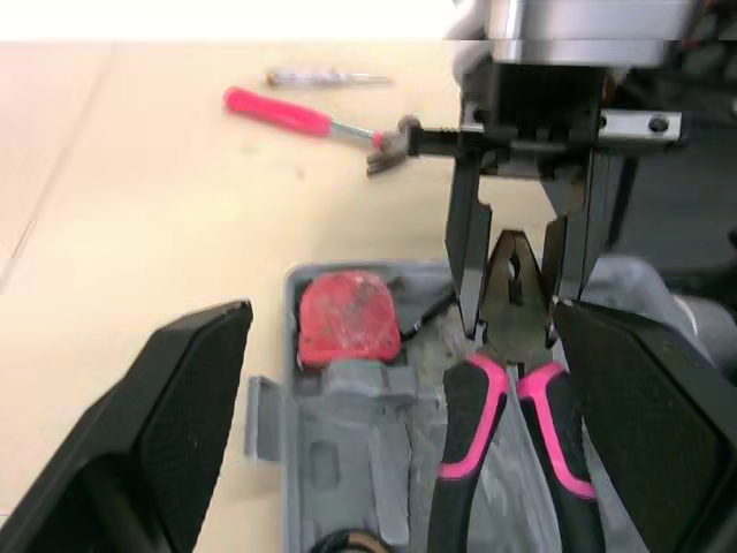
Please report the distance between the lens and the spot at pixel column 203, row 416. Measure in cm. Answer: 7 centimetres.
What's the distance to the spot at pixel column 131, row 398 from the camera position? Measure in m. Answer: 0.06 metres.
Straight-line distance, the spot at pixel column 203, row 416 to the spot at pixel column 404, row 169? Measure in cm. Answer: 32 centimetres.
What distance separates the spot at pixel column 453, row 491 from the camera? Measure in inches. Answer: 5 inches.
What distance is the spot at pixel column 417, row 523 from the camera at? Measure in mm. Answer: 213 millimetres.
